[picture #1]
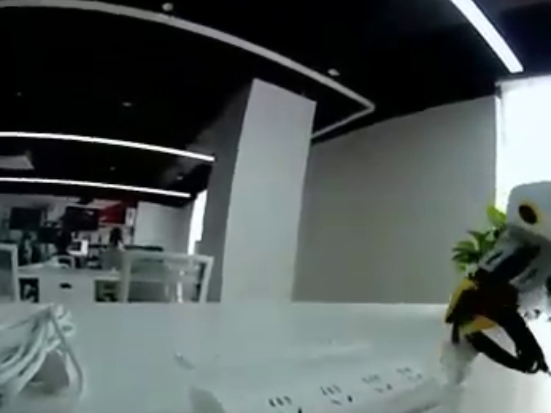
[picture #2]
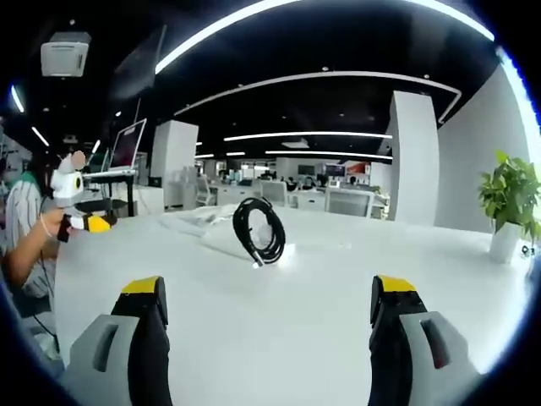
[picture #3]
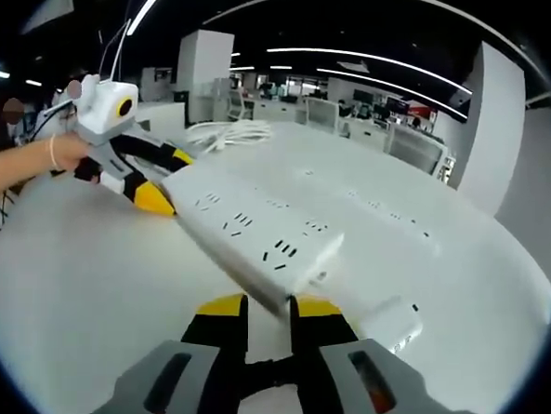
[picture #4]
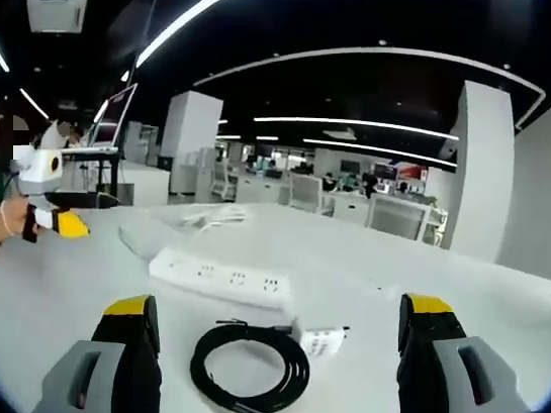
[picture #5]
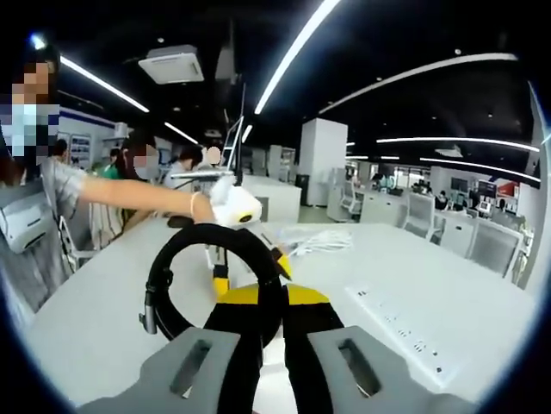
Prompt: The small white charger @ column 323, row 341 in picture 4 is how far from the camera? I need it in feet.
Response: 0.6 ft

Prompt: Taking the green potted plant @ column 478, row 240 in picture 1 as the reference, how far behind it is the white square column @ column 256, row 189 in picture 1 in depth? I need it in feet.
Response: 6.3 ft

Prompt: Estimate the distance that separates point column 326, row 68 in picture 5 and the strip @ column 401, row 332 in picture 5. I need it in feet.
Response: 11.2 ft

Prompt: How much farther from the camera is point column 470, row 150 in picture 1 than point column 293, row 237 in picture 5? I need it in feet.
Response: 6.0 ft

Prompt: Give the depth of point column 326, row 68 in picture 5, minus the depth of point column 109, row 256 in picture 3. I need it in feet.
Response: 7.2 ft

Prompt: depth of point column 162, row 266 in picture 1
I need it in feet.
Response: 4.8 ft

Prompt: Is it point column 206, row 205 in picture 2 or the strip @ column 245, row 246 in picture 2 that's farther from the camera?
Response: Point column 206, row 205 in picture 2

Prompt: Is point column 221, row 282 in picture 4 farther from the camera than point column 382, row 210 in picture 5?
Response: No

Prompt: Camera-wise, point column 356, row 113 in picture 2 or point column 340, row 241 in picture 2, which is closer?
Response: Point column 340, row 241 in picture 2

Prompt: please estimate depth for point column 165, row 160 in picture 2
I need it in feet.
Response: 13.1 ft

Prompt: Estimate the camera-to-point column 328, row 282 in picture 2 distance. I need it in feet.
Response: 0.9 ft

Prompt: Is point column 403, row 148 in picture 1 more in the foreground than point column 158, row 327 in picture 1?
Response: No

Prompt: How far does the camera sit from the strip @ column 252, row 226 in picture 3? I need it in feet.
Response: 0.6 ft

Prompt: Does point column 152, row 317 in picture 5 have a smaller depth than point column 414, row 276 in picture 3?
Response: Yes

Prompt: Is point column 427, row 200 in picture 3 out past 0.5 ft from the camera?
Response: Yes

